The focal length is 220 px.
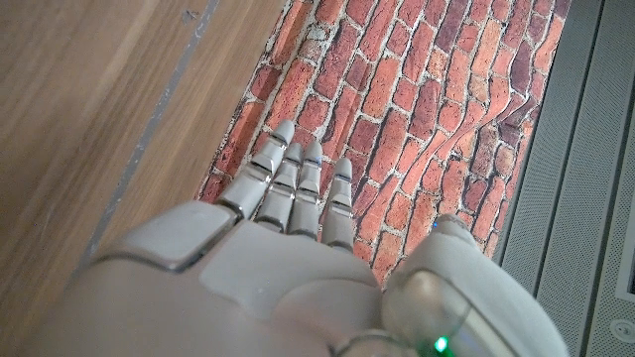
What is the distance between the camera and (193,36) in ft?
0.877

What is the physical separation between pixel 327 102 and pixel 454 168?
16.72 inches

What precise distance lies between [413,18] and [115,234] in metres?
0.803

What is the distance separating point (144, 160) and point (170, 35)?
0.139 meters

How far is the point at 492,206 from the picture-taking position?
26.19 inches

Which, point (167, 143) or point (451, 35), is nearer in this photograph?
point (167, 143)

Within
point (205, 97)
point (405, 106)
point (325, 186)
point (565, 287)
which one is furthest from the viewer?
point (565, 287)

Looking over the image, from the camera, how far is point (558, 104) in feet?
3.993

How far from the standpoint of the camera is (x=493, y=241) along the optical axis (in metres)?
0.677

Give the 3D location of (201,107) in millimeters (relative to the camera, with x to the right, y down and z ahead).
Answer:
(-194, -118, 359)

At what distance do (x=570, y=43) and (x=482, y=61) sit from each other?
3.967ft

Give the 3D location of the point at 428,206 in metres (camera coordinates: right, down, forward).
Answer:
(0.306, 0.055, 0.631)

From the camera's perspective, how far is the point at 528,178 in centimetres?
116.5

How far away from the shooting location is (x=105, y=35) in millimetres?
168

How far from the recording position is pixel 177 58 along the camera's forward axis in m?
0.255

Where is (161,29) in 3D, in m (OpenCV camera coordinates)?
(-0.156, -0.142, 0.216)

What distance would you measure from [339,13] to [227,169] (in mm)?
460

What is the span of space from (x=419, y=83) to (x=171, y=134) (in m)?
0.602

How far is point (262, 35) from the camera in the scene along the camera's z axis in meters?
0.496

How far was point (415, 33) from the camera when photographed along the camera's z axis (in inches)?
24.91

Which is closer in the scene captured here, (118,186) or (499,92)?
(118,186)

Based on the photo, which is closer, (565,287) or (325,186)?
(325,186)

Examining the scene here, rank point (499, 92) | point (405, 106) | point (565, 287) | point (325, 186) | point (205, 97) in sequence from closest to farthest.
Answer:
point (205, 97), point (325, 186), point (405, 106), point (499, 92), point (565, 287)
